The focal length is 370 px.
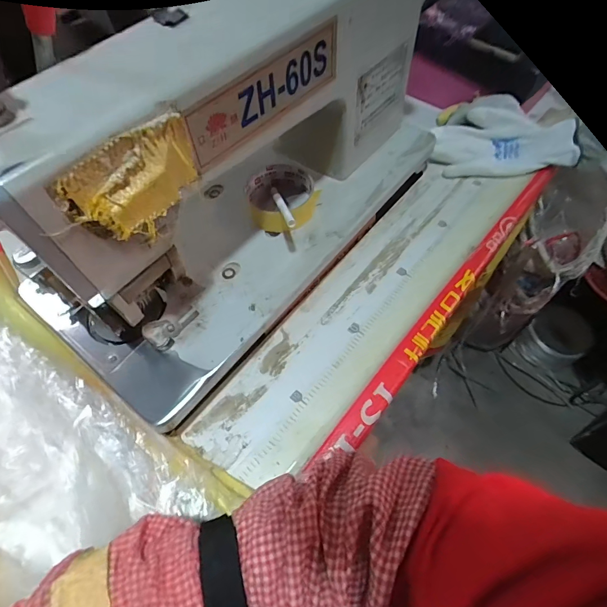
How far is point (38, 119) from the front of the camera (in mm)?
209

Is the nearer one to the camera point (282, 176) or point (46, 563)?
point (46, 563)

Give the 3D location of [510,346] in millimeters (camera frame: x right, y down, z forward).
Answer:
(686, 143, 1232)

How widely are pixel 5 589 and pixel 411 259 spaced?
1.549 feet

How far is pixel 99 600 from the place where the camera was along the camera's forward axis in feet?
0.644

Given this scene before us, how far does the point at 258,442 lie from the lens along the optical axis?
358 mm

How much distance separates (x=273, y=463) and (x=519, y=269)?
667 millimetres

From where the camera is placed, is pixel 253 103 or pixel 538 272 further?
pixel 538 272

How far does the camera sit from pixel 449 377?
3.875ft

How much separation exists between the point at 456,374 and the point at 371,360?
91.0 centimetres

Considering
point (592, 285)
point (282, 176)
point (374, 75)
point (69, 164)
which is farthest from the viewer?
point (592, 285)

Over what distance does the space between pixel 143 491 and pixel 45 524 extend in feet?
0.230

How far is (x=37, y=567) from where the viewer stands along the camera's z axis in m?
0.267

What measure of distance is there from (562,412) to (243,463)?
46.45 inches

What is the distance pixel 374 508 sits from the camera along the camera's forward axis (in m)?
0.200

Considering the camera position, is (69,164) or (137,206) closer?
(69,164)

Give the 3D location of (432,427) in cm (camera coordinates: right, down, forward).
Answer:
(39.4, 37.6, 113.2)

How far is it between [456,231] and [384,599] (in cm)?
42.3

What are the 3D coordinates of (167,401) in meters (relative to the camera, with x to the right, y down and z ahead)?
(-0.122, 0.088, 0.333)

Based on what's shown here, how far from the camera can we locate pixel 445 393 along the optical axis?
1164 millimetres

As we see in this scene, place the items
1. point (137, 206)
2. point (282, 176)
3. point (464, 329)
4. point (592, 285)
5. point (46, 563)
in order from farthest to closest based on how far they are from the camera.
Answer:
point (464, 329)
point (592, 285)
point (282, 176)
point (46, 563)
point (137, 206)

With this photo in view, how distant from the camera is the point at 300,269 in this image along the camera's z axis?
1.302 ft

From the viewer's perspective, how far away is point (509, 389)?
3.927 feet
